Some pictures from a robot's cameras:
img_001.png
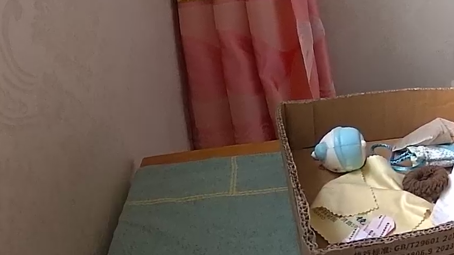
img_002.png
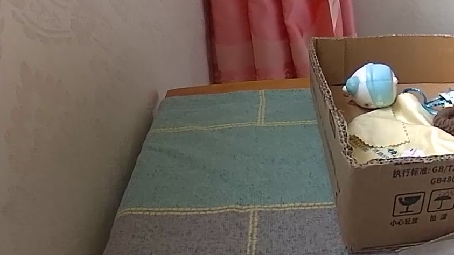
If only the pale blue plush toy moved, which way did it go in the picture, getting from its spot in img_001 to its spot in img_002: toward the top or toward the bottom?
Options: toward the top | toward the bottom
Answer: toward the top
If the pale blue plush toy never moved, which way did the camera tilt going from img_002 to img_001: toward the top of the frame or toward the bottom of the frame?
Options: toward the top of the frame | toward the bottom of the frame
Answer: toward the top of the frame
